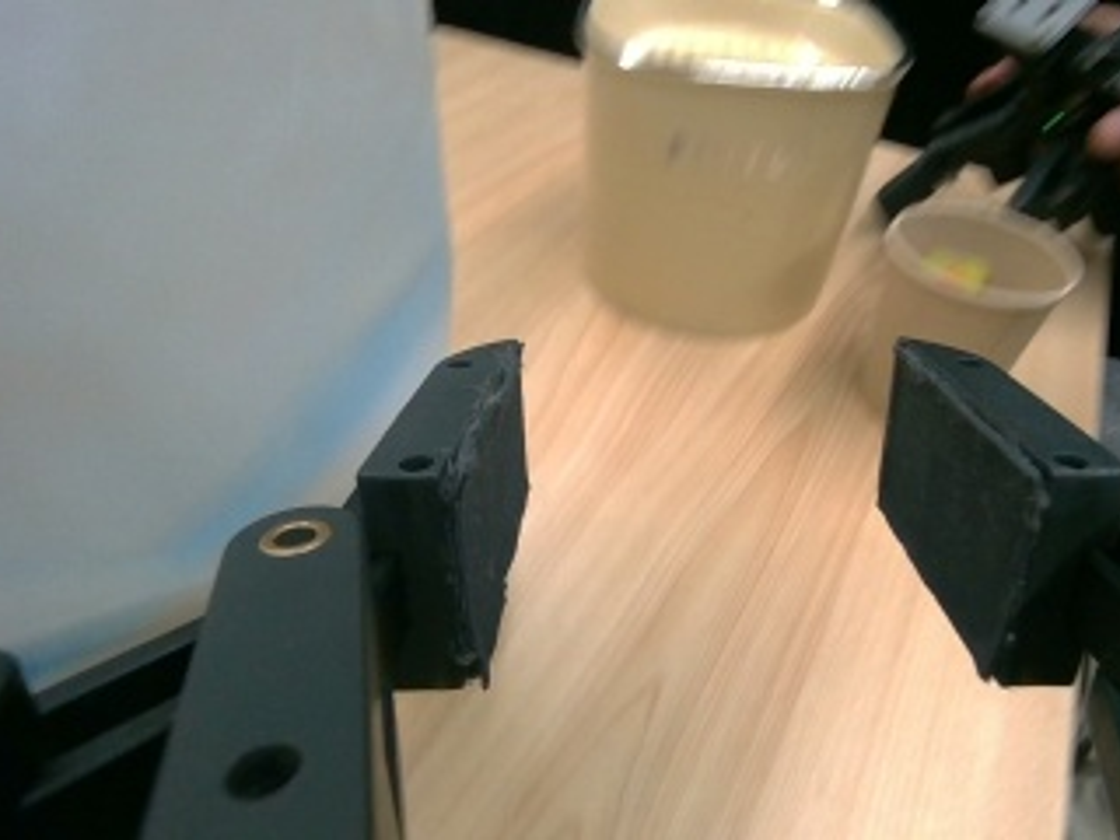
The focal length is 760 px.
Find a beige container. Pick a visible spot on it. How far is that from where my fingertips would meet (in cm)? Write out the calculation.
Where the fingertips would meet: pixel (722, 433), depth ≈ 11.2 cm
Beige container: pixel (740, 85), depth ≈ 29.1 cm
Forward = object depth − fingertip depth = 29.1 − 11.2 = 17.9 cm
Right of the fingertips ≈ 2.3 cm
Down from the fingertips ≈ -13.1 cm
Total distance = √(forward² + right² + down²) = √(17.9² + 2.3² + (-13.1)²) = 22.3 cm
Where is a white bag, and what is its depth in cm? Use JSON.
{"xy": [183, 229], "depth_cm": 10.3}
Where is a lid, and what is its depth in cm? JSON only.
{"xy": [796, 43], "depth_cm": 39.0}
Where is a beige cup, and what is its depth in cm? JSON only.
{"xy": [985, 267], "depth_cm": 33.6}
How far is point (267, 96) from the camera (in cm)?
11.1
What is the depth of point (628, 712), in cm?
23.6
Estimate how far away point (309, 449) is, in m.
0.14
